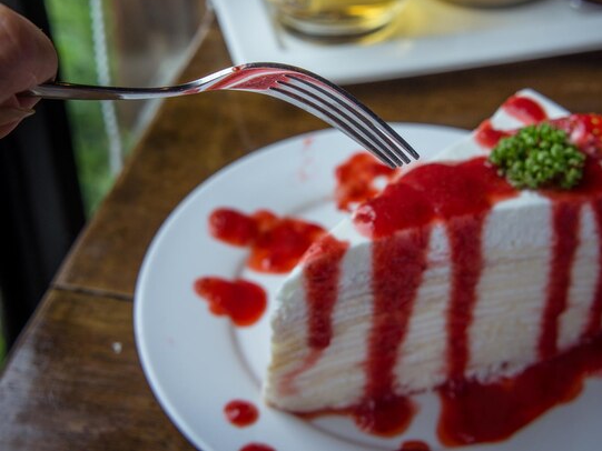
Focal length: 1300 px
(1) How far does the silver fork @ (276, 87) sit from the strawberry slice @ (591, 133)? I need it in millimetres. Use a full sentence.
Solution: From the strawberry slice @ (591, 133) to the silver fork @ (276, 87) it is 125 millimeters.
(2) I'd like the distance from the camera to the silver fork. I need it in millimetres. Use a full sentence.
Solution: Measured from the camera, the silver fork is 405 millimeters away.
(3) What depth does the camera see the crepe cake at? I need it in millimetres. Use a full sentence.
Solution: As far as I can tell, the crepe cake is 457 millimeters from the camera.
